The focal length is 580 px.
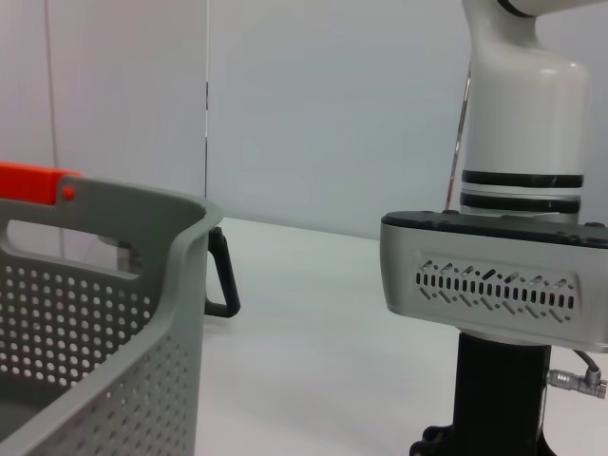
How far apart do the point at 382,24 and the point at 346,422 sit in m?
0.562

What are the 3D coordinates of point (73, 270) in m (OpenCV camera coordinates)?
(-0.152, 0.026, 0.397)

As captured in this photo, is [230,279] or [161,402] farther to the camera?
[230,279]

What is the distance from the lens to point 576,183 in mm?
267

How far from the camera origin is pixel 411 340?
59.2cm

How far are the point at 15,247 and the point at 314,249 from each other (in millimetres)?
465

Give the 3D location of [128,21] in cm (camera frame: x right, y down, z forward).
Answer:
(-20.6, -25.8, 71.4)

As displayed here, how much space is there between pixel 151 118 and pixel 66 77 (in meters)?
0.259

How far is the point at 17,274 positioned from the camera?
410 mm

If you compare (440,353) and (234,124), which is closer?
(440,353)

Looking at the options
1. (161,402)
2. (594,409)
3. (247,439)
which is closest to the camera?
(161,402)

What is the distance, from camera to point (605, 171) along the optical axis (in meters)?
0.796

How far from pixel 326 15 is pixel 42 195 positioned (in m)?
0.556

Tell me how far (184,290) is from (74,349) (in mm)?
170

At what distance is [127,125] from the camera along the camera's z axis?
2.361ft

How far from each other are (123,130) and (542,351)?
22.43 inches

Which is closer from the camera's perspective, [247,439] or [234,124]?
[247,439]

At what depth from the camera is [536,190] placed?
26.7cm

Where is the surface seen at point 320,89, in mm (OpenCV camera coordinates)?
(34, -209, 853)

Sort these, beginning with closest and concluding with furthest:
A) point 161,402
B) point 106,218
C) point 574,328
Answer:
point 574,328, point 161,402, point 106,218

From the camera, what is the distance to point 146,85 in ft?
2.585

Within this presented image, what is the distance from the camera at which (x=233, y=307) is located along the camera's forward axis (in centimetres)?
57.6

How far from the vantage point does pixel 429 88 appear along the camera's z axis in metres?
0.812
